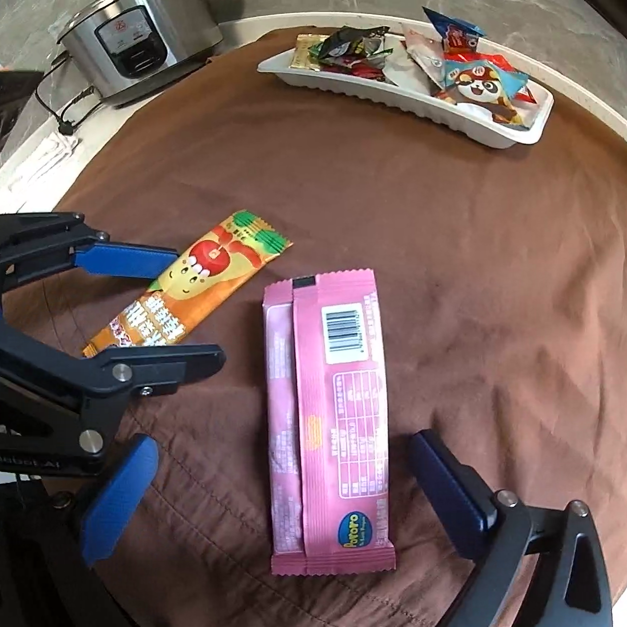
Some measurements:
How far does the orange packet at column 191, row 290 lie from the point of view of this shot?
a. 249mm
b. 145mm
b
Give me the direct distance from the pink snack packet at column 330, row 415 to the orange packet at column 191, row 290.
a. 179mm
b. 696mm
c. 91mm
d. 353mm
c
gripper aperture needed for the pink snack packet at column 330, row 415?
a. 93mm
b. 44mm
b
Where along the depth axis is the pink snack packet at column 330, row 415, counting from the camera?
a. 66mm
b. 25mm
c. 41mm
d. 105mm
d
